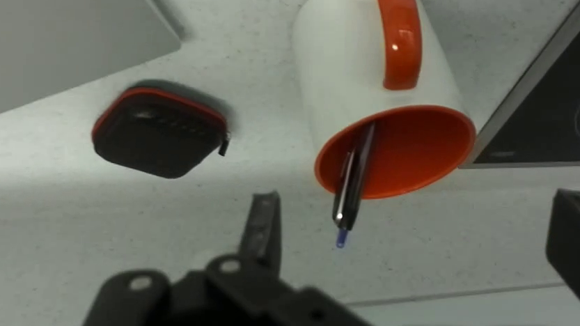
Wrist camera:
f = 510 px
<question>depth of the cup located at (345, 64)
[centimeters] Return JSON.</question>
<answer>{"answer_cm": 24.3}</answer>
<question>The pale countertop located at (257, 58) farther than the pen located at (356, 176) by? [centimeters] Return JSON.</question>
<answer>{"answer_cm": 5.1}</answer>
<question>Which is the more faraway one, the small black case located at (160, 138) or the spot at pixel (161, 208)? Return JSON.</question>
<answer>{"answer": "spot at pixel (161, 208)"}</answer>
<question>If you measured from the camera, would the spot at pixel (120, 68) or the spot at pixel (260, 171) be closer? Return JSON.</question>
<answer>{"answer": "spot at pixel (120, 68)"}</answer>
<question>Is distance camera to the spot at pixel (419, 184) smaller than 10cm? Return JSON.</question>
<answer>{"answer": false}</answer>
<question>Quick one: depth of the spot at pixel (547, 76)? [centimeters] Return JSON.</question>
<answer>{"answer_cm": 36.3}</answer>
<question>the depth at the spot at pixel (496, 243)? [centimeters] Return JSON.</question>
<answer>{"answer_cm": 48.6}</answer>
